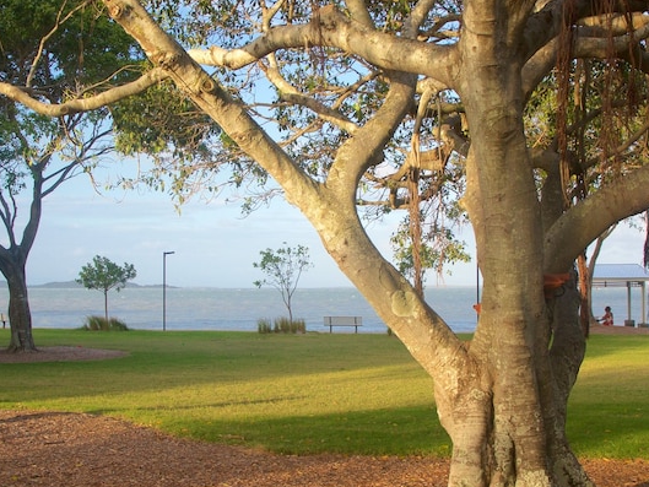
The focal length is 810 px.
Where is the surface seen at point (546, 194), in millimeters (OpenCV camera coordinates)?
(1845, -406, 6726)

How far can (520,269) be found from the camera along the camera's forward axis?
16.5 feet

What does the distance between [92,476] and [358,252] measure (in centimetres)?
396

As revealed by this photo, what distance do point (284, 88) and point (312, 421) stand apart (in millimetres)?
5136

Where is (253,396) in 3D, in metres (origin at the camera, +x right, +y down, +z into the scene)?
(-1.26, 2.70, 14.09)

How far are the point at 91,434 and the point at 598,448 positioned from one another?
19.8 ft

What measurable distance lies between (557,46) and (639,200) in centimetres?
113

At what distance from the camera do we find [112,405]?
1270cm

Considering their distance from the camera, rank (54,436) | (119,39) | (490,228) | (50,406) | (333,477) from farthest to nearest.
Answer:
(119,39)
(50,406)
(54,436)
(333,477)
(490,228)

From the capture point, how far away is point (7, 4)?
804 inches

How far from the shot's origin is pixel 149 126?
37.6 ft

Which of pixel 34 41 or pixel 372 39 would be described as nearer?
pixel 372 39

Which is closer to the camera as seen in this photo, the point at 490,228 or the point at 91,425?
the point at 490,228

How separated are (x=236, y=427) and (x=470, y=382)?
5992mm

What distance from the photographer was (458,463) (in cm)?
519

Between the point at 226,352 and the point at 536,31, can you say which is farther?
the point at 226,352

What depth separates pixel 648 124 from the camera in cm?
549

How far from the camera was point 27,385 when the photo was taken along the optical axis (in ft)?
52.4

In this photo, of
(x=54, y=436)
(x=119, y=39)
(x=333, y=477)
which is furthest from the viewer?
(x=119, y=39)

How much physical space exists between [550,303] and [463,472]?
4.51 feet

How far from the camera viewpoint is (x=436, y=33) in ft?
29.3

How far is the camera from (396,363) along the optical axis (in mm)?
21326

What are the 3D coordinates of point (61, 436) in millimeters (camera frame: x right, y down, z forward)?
(-3249, 2384, 9865)
